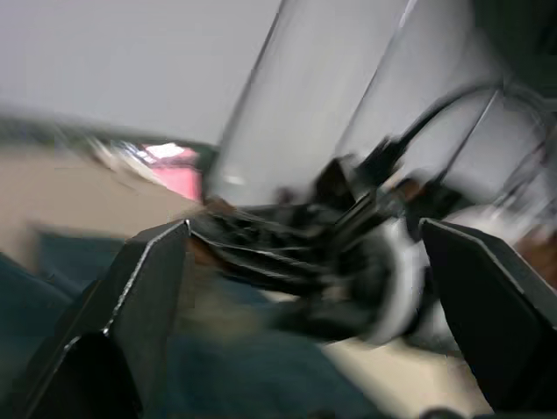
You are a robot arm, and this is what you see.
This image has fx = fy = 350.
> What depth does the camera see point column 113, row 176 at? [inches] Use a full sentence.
Point column 113, row 176 appears at a camera distance of 26.9 in.
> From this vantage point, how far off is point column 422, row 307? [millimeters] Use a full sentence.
In camera coordinates, point column 422, row 307 has a depth of 191 mm.
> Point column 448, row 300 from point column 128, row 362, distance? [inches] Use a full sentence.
The estimated distance from point column 128, row 362 to point column 448, row 300 is 3.0 in.
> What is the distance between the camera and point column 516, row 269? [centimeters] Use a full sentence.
Along the camera's viewing axis, point column 516, row 269 is 7.0 cm out.
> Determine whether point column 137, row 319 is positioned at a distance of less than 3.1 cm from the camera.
No.
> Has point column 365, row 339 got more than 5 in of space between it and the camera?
Yes.
